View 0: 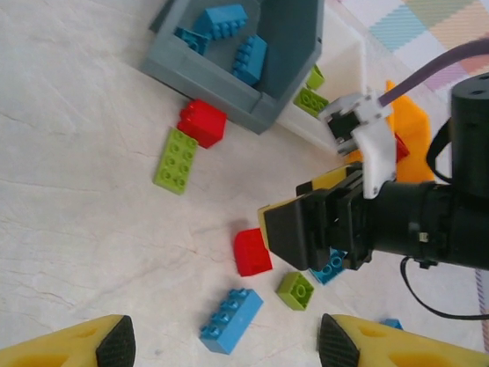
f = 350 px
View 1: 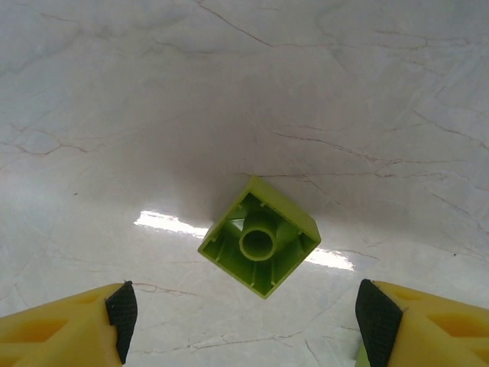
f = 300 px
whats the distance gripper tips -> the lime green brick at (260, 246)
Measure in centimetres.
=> The lime green brick at (260, 246) is 2.4 cm away.
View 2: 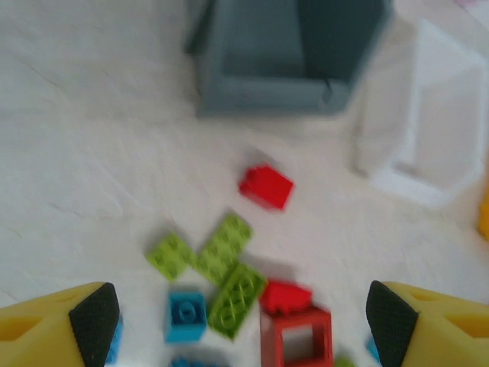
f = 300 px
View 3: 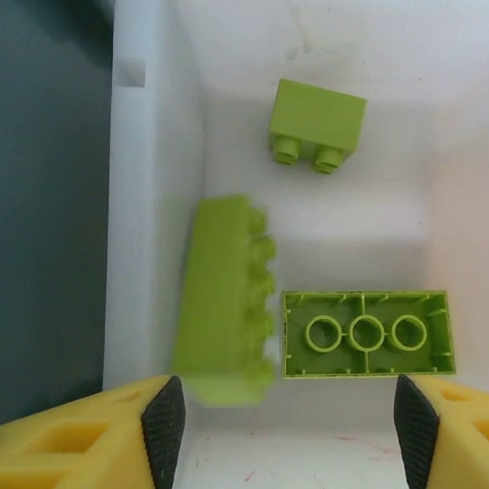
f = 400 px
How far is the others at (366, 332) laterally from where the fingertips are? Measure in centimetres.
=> 2.9 cm right, more or less.
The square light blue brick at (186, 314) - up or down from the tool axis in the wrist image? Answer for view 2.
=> Down from the camera's view.
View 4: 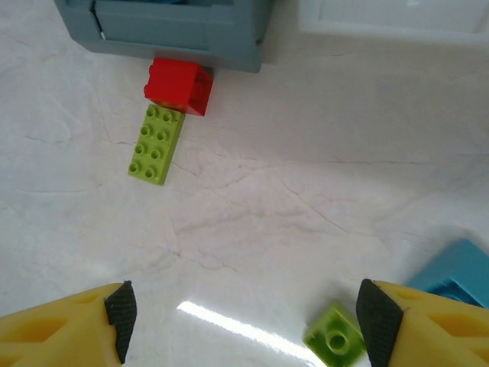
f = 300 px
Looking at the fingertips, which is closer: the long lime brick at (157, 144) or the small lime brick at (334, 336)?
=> The small lime brick is the closer one.
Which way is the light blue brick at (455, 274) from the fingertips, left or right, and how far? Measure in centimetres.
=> 11.6 cm right, roughly.
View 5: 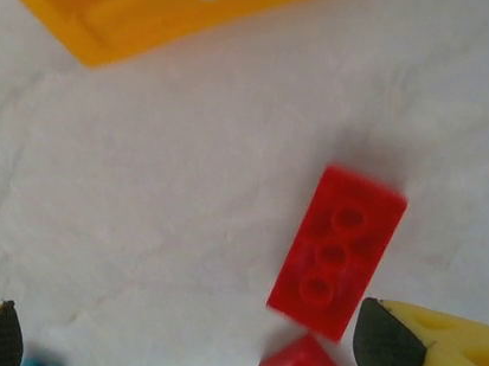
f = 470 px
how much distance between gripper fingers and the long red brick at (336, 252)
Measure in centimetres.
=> Distance is 10.6 cm.
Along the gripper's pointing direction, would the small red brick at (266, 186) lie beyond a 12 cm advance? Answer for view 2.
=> yes
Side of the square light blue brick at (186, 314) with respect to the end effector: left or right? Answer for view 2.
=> Confirmed: left.
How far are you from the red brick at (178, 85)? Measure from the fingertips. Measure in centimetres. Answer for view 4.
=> About 17.7 cm.
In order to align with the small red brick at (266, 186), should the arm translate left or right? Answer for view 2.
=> Pretty sure it's right.
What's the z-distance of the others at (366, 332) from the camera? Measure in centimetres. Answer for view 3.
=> The camera is 15.1 cm from the others at (366, 332).
